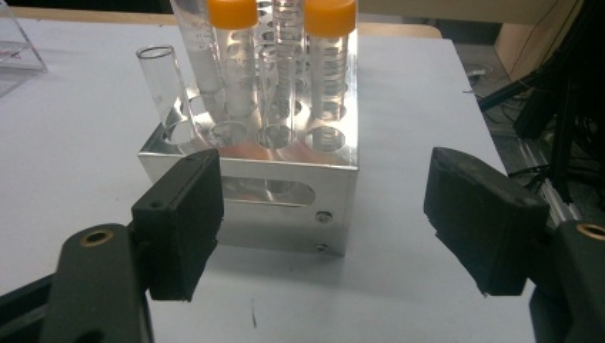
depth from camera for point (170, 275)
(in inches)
3 in

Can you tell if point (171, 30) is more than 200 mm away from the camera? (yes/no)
yes

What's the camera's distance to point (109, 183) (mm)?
230 mm

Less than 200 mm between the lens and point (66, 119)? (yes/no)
no

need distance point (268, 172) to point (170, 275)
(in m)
0.07 m

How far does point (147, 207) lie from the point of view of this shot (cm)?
7 cm

